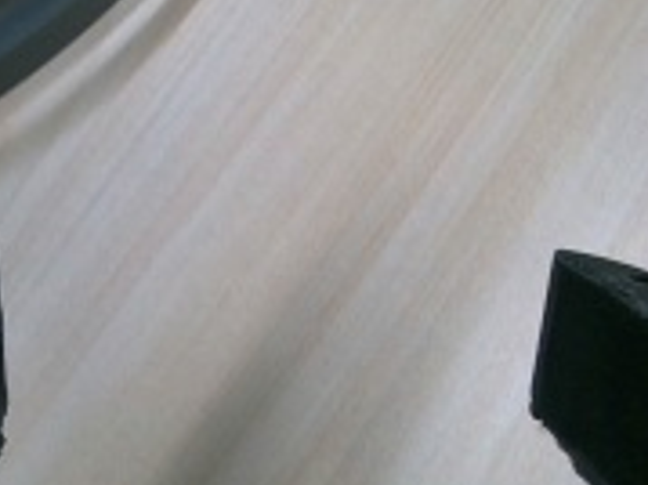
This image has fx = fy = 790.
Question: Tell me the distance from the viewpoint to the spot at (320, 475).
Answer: 16.1 cm

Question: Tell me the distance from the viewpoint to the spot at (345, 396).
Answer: 16.8 cm

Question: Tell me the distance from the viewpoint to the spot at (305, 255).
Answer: 17.6 cm

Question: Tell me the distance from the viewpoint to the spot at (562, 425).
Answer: 10.0 cm

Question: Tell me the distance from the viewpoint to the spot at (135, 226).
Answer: 17.2 cm

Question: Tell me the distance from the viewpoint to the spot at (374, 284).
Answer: 17.6 cm

